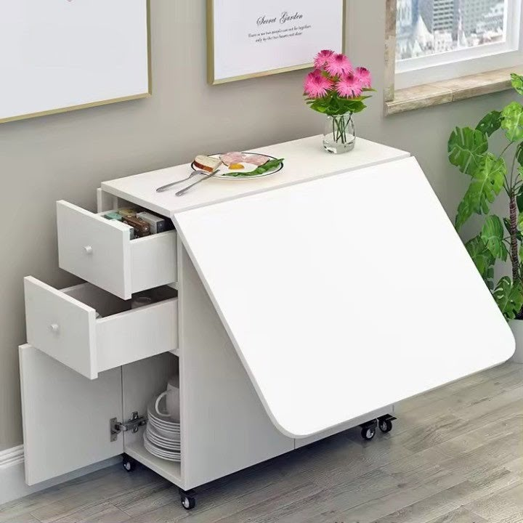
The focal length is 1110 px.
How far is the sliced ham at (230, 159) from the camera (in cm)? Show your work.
Edge pixels: (221, 160), (245, 156)
Real size: about 6.5 cm
Apparent size = sqrt((245 - 221)^2 + (160 - 156)^2) = 24 px
Depth = focal length * real size / apparent size = 1110 * 6.5 / 24 = 300.6 cm
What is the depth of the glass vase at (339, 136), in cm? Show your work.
Edge pixels: (339, 115), (339, 154)
Real size: about 10.9 cm
Apparent size = 154 - 115 = 39 px
Depth = focal length * real size / apparent size = 1110 * 10.9 / 39 = 310.2 cm
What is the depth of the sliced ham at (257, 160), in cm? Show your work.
Edge pixels: (244, 157), (267, 161)
Real size: about 6.2 cm
Apparent size = sqrt((267 - 244)^2 + (161 - 157)^2) = 23 px
Depth = focal length * real size / apparent size = 1110 * 6.2 / 23 = 299.2 cm
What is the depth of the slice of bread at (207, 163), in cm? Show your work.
Edge pixels: (193, 160), (220, 165)
Real size: about 7.1 cm
Apparent size = sqrt((220 - 193)^2 + (165 - 160)^2) = 27 px
Depth = focal length * real size / apparent size = 1110 * 7.1 / 27 = 291.9 cm
